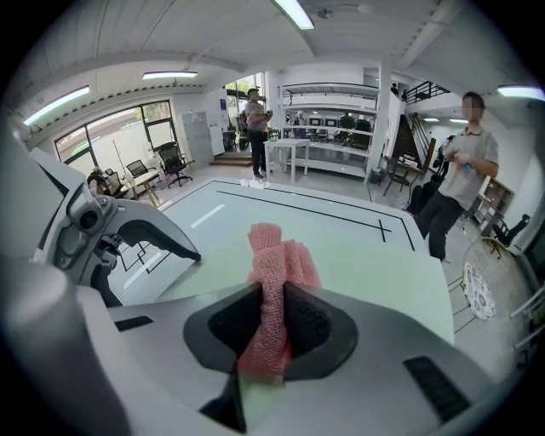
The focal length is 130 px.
closer to camera (the cloth @ <274, 255> vs the surface at <345, 179>): the cloth @ <274, 255>
the surface at <310, 171> camera distance: 9 ft
the surface at <310, 171>–the surface at <306, 272> distance: 10 ft
the surface at <342, 168> depth value: 9 ft
